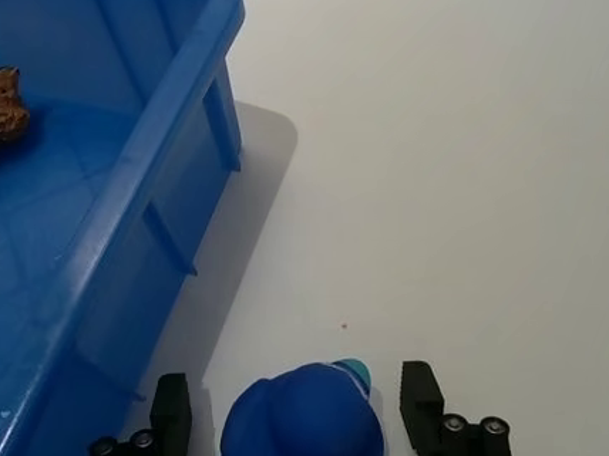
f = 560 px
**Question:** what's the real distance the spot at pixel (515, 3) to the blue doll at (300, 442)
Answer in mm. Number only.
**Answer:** 223

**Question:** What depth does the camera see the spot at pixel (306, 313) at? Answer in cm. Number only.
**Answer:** 19.4

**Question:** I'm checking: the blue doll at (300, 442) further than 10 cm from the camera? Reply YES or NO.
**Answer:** YES

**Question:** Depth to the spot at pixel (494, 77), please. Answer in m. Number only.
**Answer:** 0.243

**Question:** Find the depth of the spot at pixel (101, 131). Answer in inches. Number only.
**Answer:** 9.1

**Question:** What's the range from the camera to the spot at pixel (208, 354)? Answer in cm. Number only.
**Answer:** 18.8

